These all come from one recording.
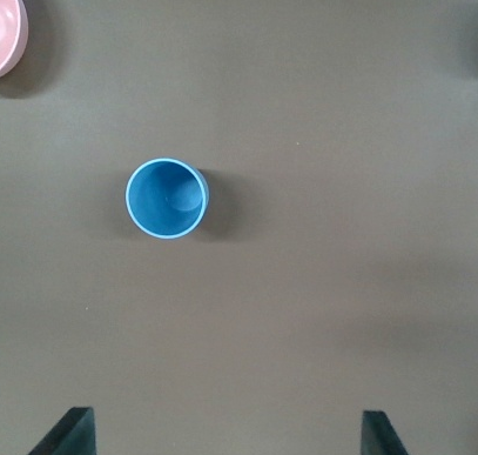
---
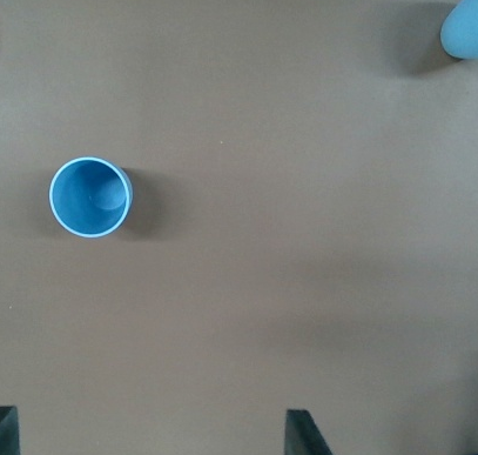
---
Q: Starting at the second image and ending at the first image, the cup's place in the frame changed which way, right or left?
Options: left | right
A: right
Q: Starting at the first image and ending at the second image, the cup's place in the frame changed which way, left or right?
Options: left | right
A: left
